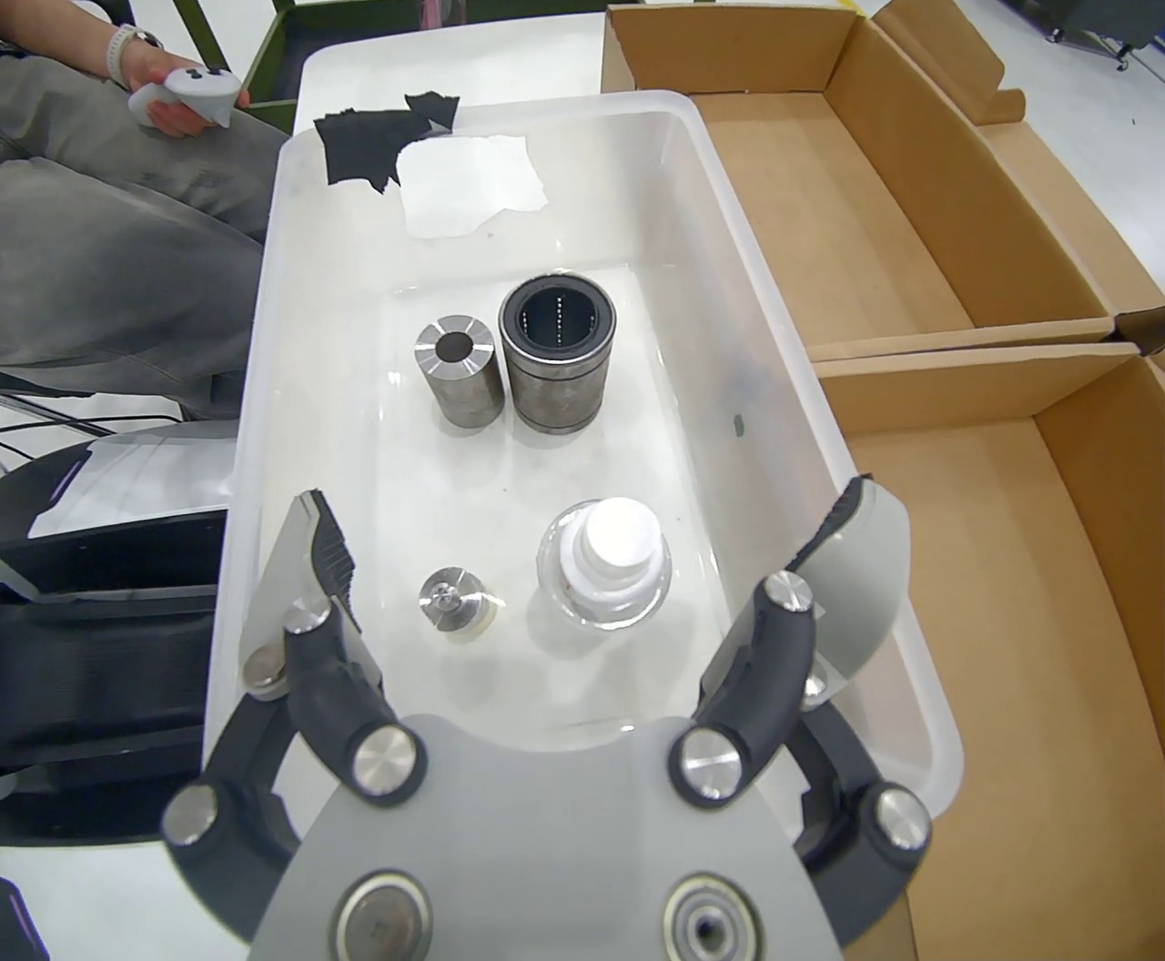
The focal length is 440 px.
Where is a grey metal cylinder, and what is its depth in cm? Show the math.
Position in the image: (455, 351)
Edge pixels: (439, 320), (490, 421)
Span in the image = √((490 − 439)² + (421 − 320)²) = 113 px
Real span ≈ 5.9 cm
Depth = focal length × real span ÷ span in the image = 440 × 5.9 ÷ 113 = 23.0 cm
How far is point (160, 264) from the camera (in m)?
0.380
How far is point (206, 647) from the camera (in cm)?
48.7
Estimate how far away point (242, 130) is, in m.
0.462
